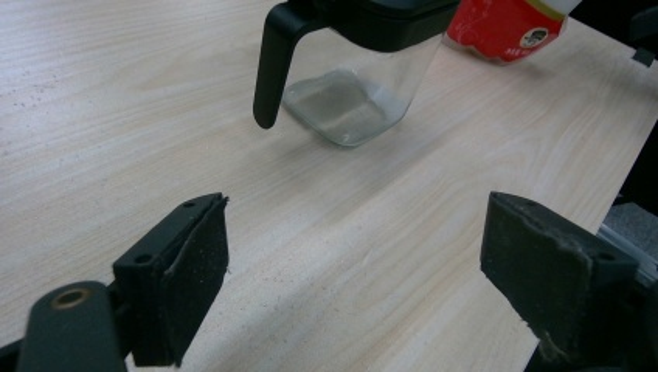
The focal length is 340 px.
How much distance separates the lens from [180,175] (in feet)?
0.559

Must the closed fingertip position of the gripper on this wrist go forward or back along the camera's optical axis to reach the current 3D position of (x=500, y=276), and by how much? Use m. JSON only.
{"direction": "back", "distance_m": 0.023}

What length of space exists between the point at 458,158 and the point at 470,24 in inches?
5.70

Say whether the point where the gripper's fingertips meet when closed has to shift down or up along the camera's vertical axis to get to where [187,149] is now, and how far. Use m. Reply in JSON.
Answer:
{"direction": "up", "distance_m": 0.027}

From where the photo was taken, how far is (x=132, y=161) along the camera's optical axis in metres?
0.169

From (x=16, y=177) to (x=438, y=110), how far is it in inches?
9.93

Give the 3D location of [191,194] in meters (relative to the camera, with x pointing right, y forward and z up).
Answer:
(-0.068, 0.166, -0.004)

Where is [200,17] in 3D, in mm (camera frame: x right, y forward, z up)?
(-102, 265, 134)

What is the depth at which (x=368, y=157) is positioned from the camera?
0.208 m

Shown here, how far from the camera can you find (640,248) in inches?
42.52

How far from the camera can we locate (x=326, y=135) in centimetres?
21.0

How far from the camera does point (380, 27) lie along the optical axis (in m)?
0.140

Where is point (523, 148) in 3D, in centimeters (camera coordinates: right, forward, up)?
(14.4, 24.8, 2.8)

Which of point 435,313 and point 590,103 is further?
point 590,103

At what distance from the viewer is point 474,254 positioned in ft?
0.588

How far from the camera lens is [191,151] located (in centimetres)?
18.2

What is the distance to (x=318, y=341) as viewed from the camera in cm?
13.6

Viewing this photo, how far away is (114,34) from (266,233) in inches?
7.28

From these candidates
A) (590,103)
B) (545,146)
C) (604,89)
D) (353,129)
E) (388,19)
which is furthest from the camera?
(604,89)

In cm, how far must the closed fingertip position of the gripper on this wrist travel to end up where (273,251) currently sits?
6.0

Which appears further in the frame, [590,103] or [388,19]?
[590,103]

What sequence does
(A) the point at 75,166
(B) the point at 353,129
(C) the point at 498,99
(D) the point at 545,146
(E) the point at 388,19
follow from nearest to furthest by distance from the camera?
(E) the point at 388,19, (A) the point at 75,166, (B) the point at 353,129, (D) the point at 545,146, (C) the point at 498,99

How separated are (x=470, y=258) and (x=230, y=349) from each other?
0.126 m

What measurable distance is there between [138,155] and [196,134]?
3.2 centimetres

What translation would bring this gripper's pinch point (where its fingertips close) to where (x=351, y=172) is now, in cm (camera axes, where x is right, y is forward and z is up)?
(0.3, 8.4, 1.5)

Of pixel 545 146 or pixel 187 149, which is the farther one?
pixel 545 146

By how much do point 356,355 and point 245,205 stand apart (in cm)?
8.5
